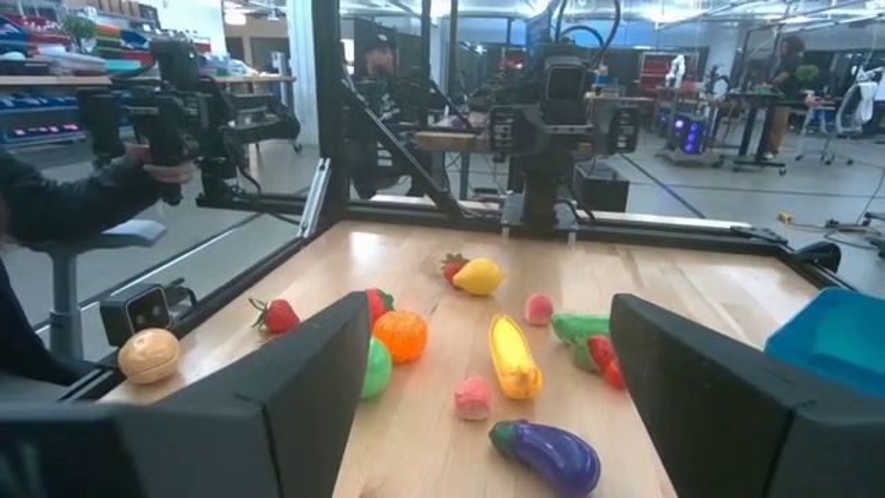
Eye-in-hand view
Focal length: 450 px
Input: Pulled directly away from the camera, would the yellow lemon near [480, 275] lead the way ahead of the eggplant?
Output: yes
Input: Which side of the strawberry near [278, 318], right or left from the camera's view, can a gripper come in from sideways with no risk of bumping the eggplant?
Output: left
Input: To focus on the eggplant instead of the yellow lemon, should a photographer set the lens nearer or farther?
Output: nearer
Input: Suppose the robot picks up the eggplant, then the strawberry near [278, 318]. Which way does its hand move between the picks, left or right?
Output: left
